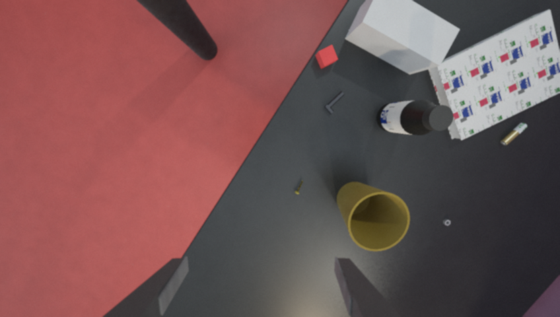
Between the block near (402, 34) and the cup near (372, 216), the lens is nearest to the block.
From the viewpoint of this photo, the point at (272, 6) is 98.0 cm away.
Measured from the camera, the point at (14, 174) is 103.5 cm away.
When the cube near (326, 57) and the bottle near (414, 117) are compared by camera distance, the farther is the cube.
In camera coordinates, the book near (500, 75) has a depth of 37.1 cm.
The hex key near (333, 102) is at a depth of 37.5 cm.
